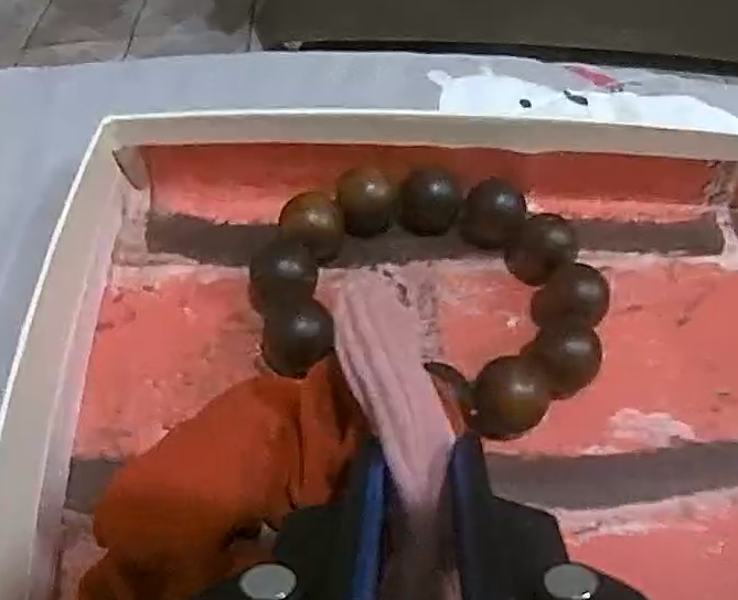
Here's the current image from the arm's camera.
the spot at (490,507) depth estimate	3.7 in
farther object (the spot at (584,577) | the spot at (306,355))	the spot at (306,355)
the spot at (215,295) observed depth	7.6 in
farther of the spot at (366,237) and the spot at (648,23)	the spot at (648,23)
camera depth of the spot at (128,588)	4.4 in
